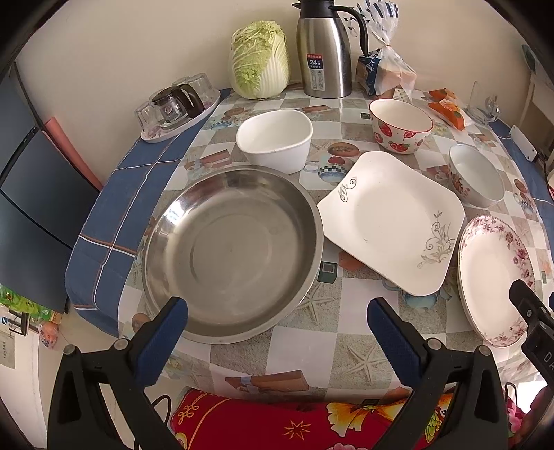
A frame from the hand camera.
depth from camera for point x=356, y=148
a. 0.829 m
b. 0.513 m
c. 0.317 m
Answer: c. 0.317 m
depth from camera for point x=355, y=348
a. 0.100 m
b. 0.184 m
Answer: b. 0.184 m
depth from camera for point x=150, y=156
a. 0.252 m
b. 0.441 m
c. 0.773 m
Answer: b. 0.441 m
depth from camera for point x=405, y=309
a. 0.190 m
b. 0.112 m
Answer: a. 0.190 m
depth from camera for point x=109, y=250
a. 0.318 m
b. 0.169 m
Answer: a. 0.318 m
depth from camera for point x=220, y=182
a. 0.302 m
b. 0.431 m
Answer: a. 0.302 m
